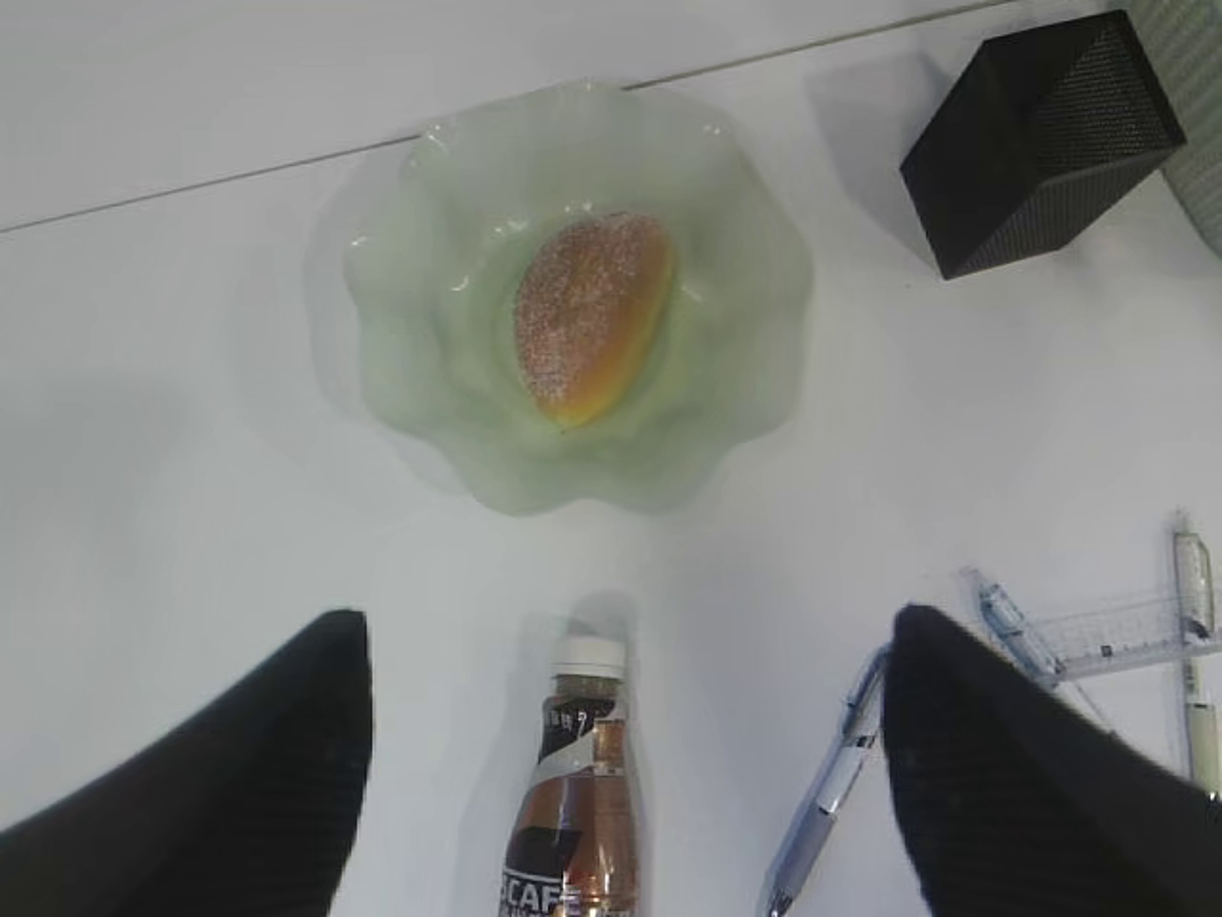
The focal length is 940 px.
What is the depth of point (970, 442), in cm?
48.9
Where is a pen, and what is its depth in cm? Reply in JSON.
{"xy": [863, 717], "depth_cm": 44.4}
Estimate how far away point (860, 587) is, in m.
0.466
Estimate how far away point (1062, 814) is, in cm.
7.8
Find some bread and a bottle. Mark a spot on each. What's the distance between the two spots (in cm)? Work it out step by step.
Bread: pixel (596, 285), depth ≈ 42.4 cm
Bottle: pixel (569, 858), depth ≈ 37.8 cm
Offset across the image ≈ 23.7 cm
Depth offset = 42.4 - 37.8 = 4.6 cm
Distance = √(offset across the image² + depth offset²) = √(23.7² + 4.6²) = 24.1 cm
